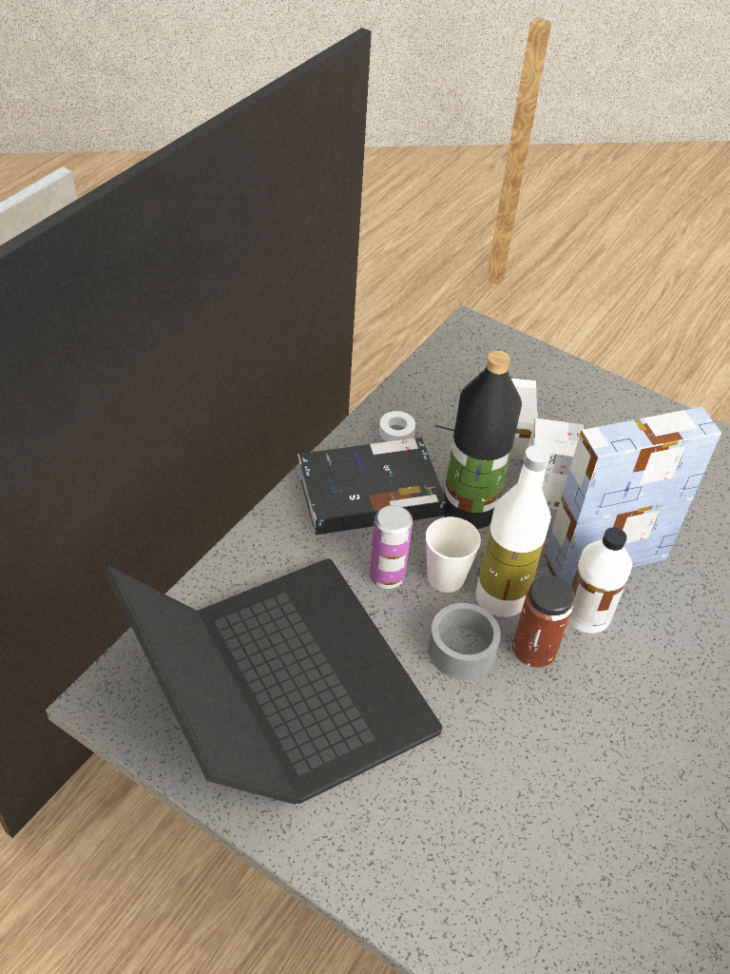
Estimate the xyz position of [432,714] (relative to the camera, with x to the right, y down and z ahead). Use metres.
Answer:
(0.089, 0.302, 1.380)

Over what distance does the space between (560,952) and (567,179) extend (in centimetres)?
298.2

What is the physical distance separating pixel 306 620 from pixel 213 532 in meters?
0.678

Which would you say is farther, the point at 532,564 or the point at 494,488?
the point at 494,488

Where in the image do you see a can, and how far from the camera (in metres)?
[390,546], 1.451 metres

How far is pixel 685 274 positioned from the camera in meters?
3.315

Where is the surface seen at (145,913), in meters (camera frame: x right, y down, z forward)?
(-0.399, 0.776, 1.897)

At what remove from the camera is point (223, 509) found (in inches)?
82.50

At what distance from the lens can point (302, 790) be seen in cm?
129.8

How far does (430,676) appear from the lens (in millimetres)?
1433

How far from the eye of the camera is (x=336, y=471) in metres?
1.634

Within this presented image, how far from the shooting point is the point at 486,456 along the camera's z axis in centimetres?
149.3

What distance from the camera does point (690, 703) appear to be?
4.683 feet

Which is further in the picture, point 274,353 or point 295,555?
point 274,353

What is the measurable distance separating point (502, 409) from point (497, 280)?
6.113 feet

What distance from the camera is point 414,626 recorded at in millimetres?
1488

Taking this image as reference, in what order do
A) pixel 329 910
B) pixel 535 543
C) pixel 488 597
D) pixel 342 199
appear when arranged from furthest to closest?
pixel 342 199 > pixel 488 597 > pixel 535 543 > pixel 329 910

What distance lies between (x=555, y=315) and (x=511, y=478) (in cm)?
156.8

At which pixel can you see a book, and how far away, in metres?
(369, 483), 1.620 metres
